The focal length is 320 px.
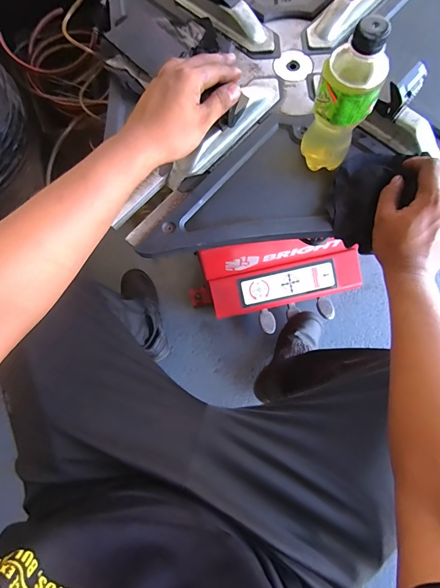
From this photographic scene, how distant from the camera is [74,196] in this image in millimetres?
299

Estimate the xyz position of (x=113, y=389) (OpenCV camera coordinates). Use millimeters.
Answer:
(-153, 136, 457)

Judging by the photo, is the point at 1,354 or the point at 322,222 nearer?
the point at 1,354

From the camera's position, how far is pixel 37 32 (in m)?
0.98

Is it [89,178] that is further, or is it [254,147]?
[254,147]

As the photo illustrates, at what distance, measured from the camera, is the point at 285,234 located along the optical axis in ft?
1.35

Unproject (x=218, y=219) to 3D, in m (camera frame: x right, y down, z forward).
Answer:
(-0.003, -0.096, 0.414)

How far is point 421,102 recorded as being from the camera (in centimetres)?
44.4

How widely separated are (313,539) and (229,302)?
1.666 ft

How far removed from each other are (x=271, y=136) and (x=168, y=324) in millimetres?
696

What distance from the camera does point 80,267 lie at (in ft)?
1.10

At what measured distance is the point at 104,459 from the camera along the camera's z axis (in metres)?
0.43

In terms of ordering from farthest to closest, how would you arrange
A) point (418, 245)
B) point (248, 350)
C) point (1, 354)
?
point (248, 350), point (418, 245), point (1, 354)

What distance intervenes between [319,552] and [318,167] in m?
0.48

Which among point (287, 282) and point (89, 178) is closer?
point (89, 178)

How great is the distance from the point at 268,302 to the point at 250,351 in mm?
247

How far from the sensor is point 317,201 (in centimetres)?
41.2

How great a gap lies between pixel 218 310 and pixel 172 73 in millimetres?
551

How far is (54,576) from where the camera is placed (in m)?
0.22

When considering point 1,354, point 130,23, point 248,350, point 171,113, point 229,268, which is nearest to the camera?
point 1,354

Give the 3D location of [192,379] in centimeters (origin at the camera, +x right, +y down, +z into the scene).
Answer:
(-8.3, 26.3, 98.0)

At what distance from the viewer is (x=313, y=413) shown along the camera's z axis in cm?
44.6

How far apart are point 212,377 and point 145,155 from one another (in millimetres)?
775
